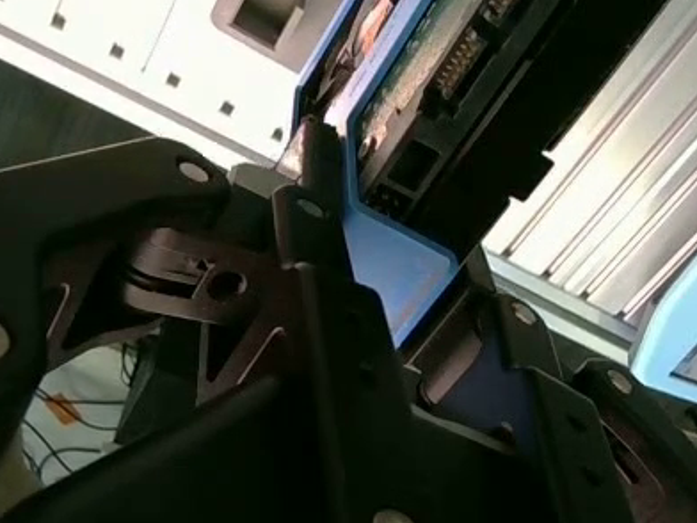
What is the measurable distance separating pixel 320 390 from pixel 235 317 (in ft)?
0.112

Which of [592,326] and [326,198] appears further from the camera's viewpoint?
[592,326]

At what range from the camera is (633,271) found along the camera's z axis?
55.9cm

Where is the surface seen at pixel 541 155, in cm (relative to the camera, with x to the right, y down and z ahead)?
(3.5, -1.9, 12.7)

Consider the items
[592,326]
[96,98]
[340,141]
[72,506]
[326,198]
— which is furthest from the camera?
[592,326]

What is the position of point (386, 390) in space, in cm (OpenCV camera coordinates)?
(0.5, 1.5, 8.5)

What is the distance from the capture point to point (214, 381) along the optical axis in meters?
0.106

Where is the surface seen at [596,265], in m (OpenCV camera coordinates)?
(0.194, 0.003, 0.555)

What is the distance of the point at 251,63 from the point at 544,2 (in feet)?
1.212

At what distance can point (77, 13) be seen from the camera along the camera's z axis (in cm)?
43.9

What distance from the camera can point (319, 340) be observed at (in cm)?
8.5

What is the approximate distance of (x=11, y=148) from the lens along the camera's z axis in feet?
4.381

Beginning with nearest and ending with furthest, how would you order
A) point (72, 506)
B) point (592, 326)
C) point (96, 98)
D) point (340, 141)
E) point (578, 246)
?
point (72, 506) < point (340, 141) < point (96, 98) < point (578, 246) < point (592, 326)

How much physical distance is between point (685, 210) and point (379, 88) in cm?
44.9

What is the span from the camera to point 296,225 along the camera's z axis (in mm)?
109

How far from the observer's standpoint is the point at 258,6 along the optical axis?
0.432 metres

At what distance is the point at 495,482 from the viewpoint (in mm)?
89

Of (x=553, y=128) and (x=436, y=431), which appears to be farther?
(x=553, y=128)

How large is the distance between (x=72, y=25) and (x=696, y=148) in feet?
1.425

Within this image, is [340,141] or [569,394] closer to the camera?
[569,394]

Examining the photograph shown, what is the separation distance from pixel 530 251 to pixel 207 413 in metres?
0.494

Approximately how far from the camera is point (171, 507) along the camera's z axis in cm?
6.5

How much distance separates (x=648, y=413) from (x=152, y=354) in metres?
1.212
